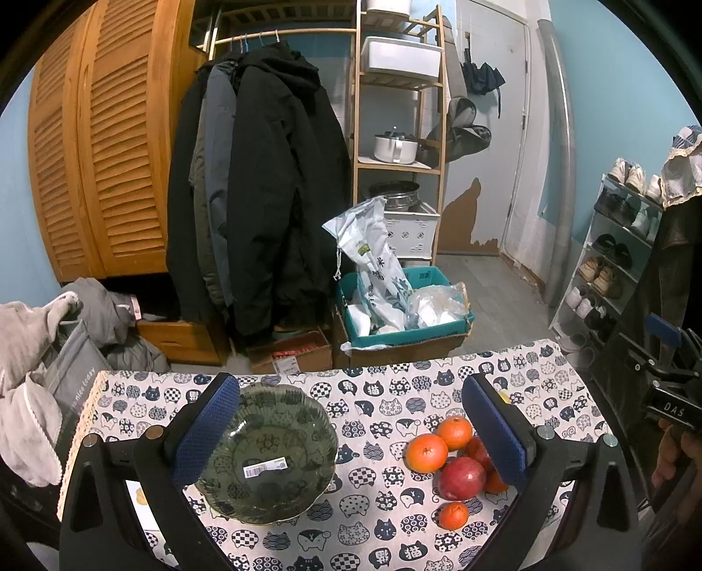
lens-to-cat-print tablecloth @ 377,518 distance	278 mm.
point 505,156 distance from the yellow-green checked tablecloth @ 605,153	No yellow-green checked tablecloth visible.
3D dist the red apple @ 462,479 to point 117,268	1072 mm.
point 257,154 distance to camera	515 mm.
